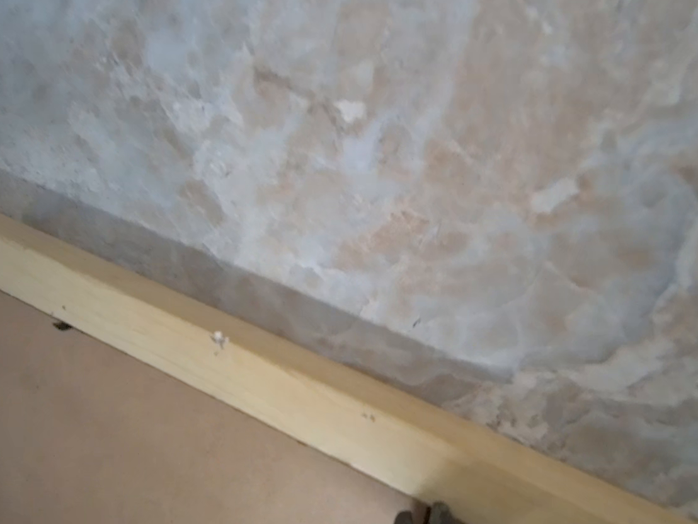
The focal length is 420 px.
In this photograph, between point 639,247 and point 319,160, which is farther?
point 319,160

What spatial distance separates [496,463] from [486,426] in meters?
0.013

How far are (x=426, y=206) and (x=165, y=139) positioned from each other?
0.082 m

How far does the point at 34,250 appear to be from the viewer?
0.466 ft

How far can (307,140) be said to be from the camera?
0.117 meters

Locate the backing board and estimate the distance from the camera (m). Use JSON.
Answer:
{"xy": [104, 472], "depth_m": 0.141}

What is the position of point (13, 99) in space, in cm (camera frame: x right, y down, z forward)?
(-10.7, -4.9, 16.5)

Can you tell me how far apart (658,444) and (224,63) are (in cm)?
14.2

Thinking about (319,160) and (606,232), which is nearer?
(606,232)

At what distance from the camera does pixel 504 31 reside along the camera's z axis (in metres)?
0.094

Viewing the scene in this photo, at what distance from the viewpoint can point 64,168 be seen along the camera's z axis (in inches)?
6.15

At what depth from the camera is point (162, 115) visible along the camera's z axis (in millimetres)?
138

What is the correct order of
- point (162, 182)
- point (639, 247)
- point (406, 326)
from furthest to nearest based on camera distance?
point (162, 182)
point (406, 326)
point (639, 247)

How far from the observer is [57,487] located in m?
0.151

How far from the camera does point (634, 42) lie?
0.082 meters

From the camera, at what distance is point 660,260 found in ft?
0.263

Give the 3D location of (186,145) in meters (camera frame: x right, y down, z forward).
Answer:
(-0.045, -0.031, 0.135)

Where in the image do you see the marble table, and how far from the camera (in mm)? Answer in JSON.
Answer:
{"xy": [496, 111], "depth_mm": 95}

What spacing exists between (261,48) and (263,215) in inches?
1.63
